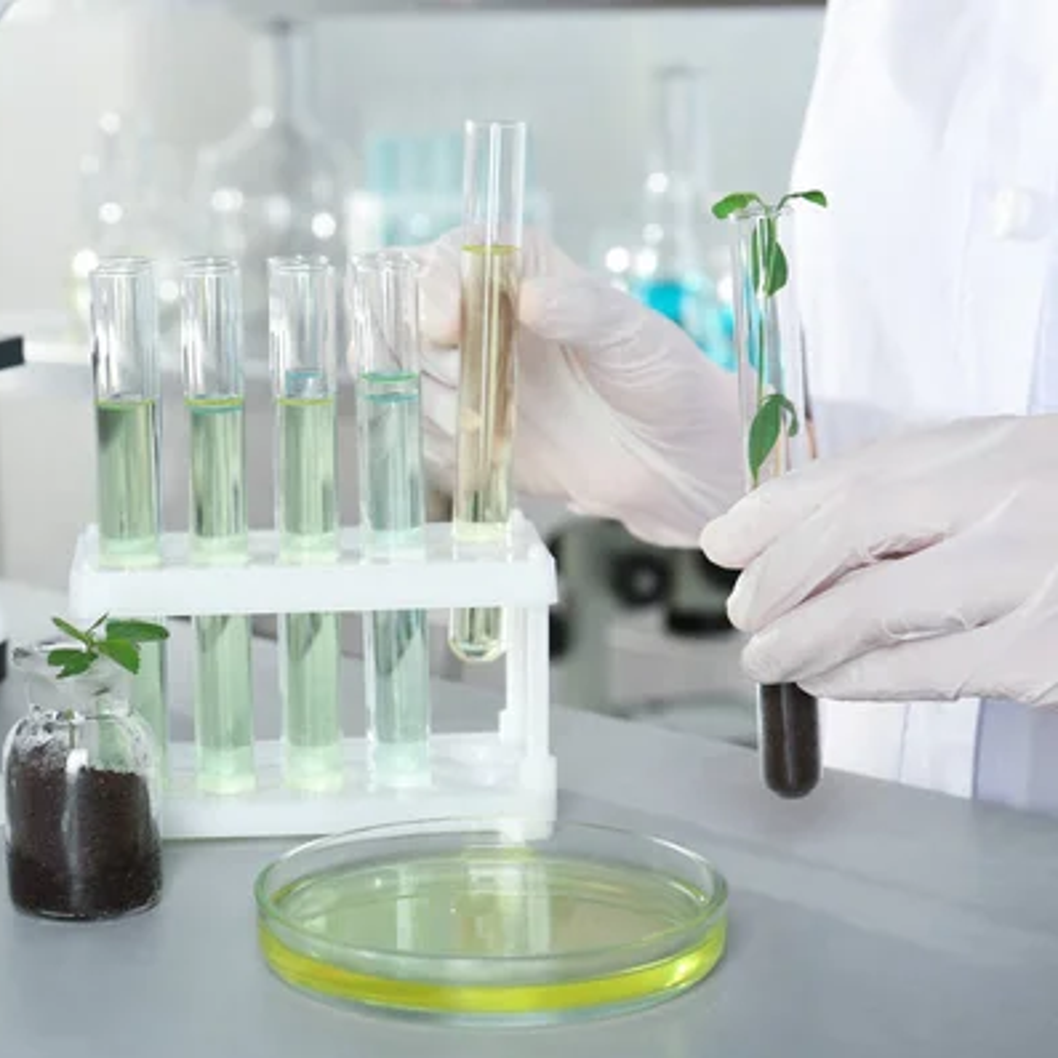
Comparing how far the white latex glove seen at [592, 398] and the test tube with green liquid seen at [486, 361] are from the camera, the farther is the white latex glove.
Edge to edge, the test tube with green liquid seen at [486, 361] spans 14 mm.
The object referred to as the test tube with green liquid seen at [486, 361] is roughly 144 mm long.
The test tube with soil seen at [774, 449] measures 18 mm across.
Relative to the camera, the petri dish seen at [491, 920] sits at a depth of 783 mm.
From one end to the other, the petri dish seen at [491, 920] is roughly 111 mm.
